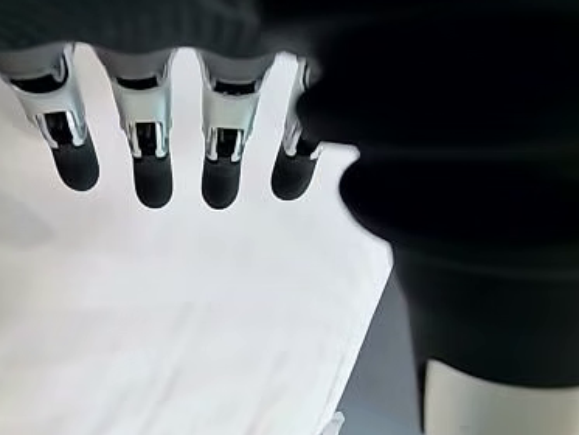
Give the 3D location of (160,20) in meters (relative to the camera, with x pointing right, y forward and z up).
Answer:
(-0.019, 0.073, 0.028)

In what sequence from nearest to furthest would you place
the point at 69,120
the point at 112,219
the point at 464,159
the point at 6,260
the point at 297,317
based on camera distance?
the point at 464,159 → the point at 69,120 → the point at 6,260 → the point at 112,219 → the point at 297,317

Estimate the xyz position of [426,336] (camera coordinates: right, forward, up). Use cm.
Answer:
(2.0, 7.4, -1.8)

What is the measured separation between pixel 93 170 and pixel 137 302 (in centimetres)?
13.7

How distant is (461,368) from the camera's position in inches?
2.84

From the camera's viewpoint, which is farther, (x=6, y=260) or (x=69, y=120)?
(x=6, y=260)

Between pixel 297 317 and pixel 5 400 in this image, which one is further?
pixel 297 317

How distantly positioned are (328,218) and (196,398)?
0.25 metres

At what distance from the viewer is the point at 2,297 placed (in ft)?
0.60

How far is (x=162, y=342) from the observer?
1.014ft

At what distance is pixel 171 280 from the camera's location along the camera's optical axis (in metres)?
0.30

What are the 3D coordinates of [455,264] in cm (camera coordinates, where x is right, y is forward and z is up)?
(2.1, 6.5, -0.6)

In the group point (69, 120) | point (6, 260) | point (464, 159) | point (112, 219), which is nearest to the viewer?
point (464, 159)

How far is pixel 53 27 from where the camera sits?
0.246 feet

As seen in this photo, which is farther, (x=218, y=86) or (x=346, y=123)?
(x=218, y=86)

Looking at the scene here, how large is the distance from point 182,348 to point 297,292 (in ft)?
0.73

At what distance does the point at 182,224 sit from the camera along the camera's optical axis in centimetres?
29.1

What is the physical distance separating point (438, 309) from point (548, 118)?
0.03m

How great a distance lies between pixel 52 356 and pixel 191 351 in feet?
0.48

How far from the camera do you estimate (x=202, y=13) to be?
0.233 feet

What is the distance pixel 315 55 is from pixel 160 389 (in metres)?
0.31

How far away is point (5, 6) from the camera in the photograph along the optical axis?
0.07 m

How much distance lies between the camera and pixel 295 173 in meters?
0.17
